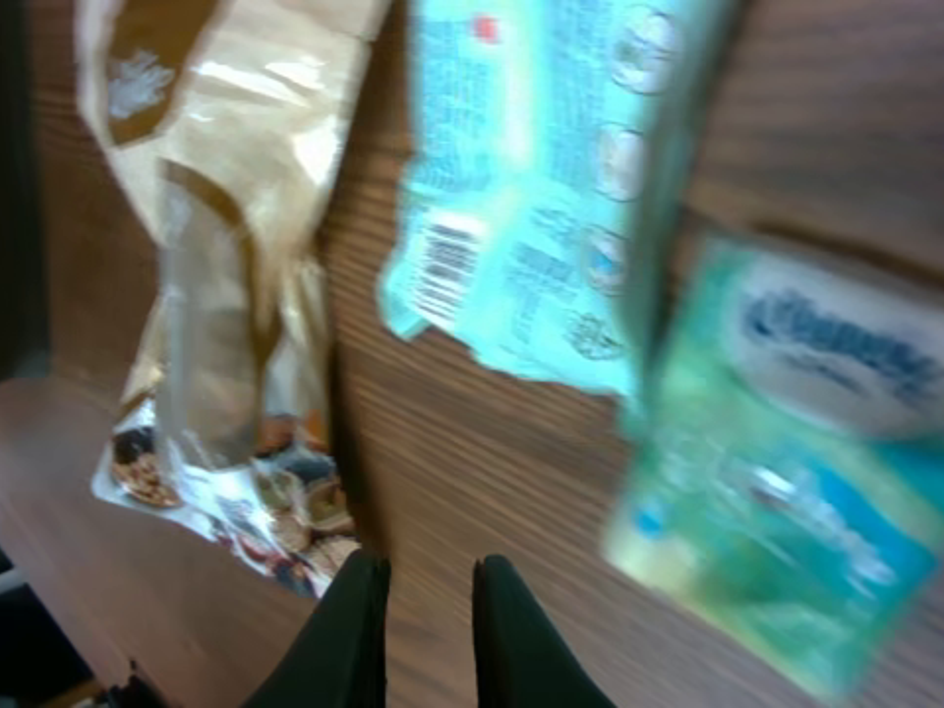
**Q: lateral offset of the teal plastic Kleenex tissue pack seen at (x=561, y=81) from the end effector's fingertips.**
Just about 2.2 cm to the right.

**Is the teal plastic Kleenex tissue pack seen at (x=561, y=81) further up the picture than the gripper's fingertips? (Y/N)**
Y.

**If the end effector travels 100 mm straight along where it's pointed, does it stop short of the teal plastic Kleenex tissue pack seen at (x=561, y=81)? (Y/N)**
N.

